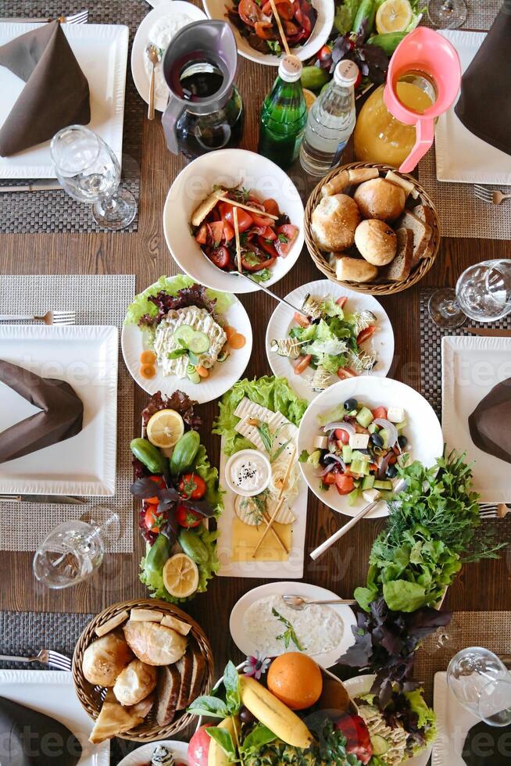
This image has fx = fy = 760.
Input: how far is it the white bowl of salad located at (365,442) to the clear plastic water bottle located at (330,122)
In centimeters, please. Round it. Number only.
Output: 48
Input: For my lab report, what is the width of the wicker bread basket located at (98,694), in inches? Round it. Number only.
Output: 8
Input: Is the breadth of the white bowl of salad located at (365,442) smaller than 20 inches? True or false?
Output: true
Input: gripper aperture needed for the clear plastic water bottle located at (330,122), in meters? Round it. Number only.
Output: 0.07
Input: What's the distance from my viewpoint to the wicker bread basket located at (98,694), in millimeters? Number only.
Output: 1138
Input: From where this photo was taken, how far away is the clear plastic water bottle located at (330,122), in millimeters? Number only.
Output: 1110
